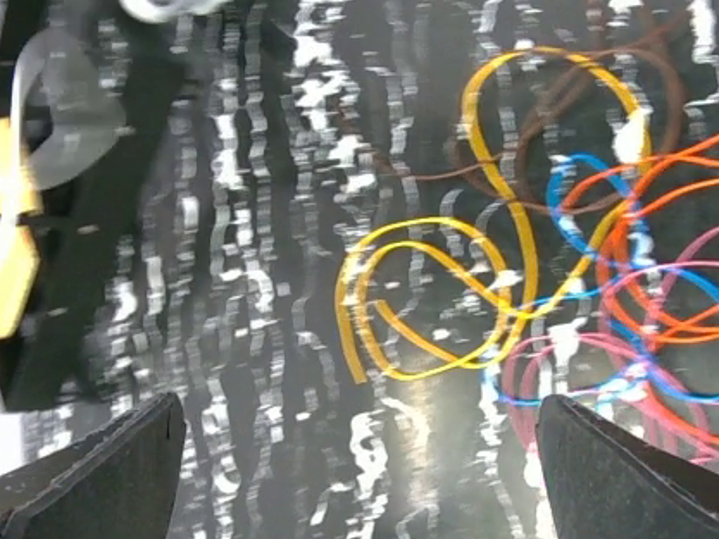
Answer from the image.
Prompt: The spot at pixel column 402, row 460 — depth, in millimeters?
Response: Approximately 432 mm

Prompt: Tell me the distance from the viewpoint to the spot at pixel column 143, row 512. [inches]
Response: Approximately 4.7 in

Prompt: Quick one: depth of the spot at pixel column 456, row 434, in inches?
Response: Approximately 16.0 in

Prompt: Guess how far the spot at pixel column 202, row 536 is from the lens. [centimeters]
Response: Approximately 56.6 cm

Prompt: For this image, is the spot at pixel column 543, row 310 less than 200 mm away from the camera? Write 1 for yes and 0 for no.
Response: 0

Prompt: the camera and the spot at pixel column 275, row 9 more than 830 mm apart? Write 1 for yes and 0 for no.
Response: 0

